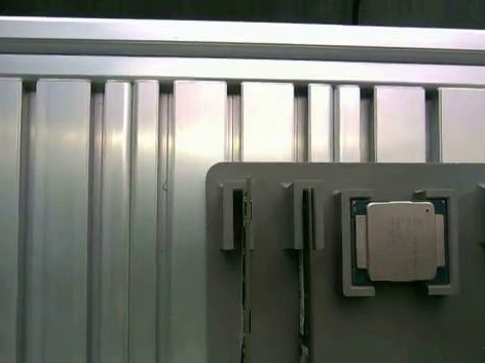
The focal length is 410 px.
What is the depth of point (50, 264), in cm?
23.1
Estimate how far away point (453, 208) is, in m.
0.221
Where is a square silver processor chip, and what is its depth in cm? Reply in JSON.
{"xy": [402, 234], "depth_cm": 21.7}
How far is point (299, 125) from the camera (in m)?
0.242
